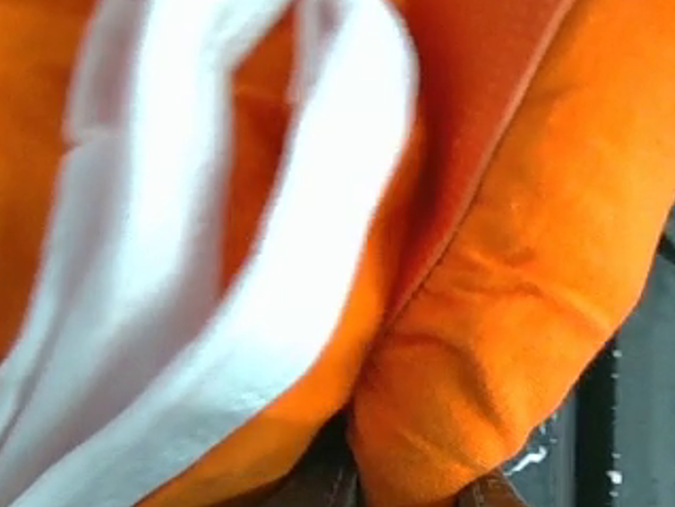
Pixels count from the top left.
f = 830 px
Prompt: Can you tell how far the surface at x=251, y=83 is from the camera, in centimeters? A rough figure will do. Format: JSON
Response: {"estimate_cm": 10}

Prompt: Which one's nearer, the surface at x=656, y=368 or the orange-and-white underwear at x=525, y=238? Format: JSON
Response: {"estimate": "orange-and-white underwear at x=525, y=238"}

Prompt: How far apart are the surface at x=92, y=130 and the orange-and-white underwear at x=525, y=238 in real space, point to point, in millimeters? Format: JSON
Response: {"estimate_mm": 51}

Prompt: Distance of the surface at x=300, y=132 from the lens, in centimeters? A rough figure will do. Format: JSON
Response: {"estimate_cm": 9}

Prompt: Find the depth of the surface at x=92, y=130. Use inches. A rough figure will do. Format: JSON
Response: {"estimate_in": 4}

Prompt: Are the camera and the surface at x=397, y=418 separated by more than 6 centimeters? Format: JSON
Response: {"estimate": true}

